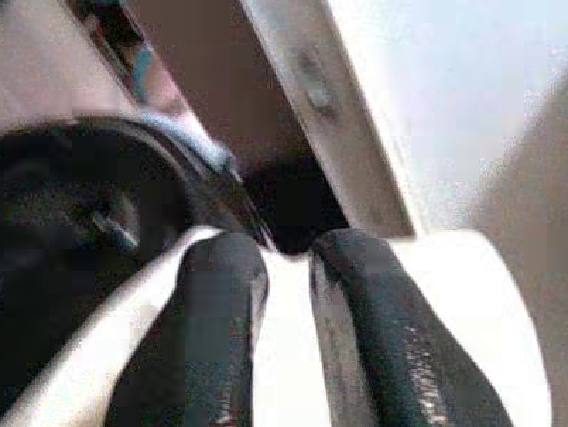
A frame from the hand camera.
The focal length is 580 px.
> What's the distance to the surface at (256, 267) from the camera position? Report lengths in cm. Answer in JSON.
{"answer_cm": 8.7}
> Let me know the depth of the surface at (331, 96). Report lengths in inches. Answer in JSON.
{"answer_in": 13.3}
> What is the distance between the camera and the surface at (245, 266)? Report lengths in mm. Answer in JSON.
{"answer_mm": 85}
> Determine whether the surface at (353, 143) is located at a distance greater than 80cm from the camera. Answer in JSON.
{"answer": false}
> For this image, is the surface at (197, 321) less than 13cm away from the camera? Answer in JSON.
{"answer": true}
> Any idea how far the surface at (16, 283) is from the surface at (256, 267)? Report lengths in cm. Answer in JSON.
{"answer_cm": 21.9}
